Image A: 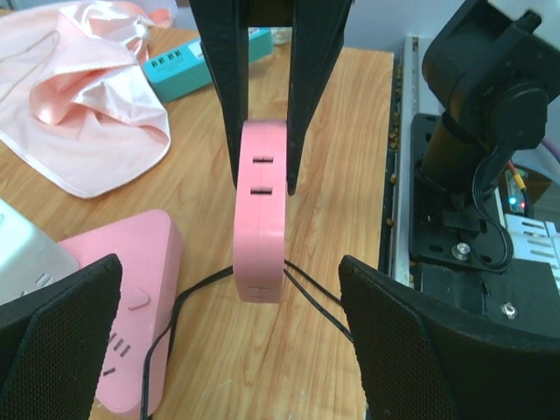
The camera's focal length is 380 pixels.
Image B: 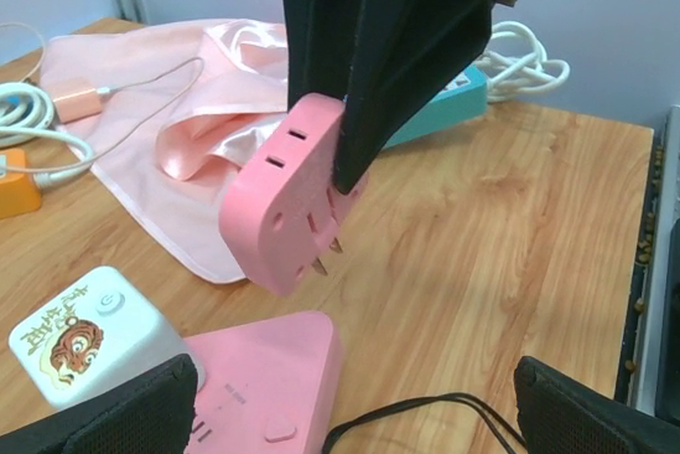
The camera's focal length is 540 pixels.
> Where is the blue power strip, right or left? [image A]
left
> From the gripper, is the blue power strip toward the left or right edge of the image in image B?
right
